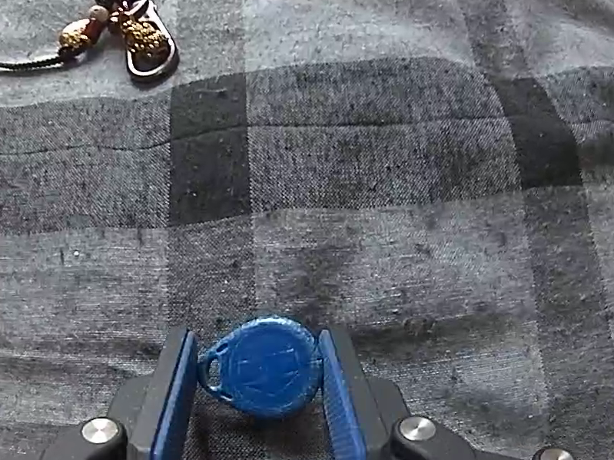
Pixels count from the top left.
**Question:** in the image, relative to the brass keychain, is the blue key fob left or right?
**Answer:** Right

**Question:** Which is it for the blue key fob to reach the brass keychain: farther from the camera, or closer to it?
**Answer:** Farther

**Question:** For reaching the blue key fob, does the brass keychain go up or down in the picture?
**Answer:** Down

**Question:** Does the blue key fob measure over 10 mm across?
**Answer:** Yes

